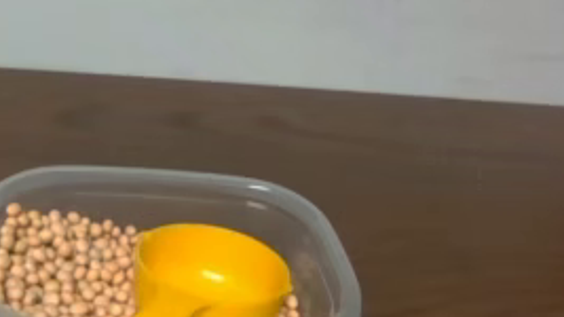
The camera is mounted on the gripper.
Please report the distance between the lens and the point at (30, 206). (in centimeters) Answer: 30.3 centimeters from the camera.
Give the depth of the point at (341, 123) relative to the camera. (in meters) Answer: Looks like 0.613 meters.
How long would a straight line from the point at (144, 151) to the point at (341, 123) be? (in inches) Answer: I'd say 7.4 inches.
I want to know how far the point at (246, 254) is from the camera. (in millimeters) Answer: The camera is 304 millimeters from the point at (246, 254).
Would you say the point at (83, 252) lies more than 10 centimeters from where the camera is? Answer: yes
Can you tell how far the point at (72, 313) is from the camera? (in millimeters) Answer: Roughly 266 millimeters from the viewpoint.
